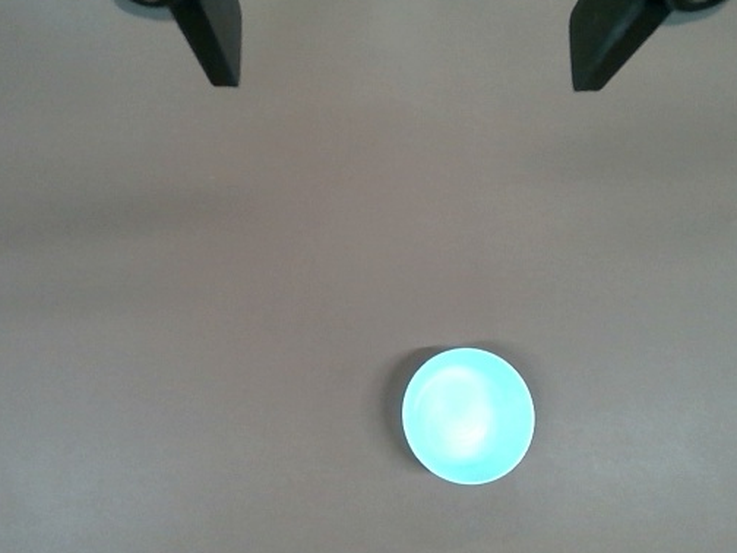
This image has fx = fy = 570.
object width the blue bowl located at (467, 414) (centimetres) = 12.2
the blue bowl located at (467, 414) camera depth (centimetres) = 54.5
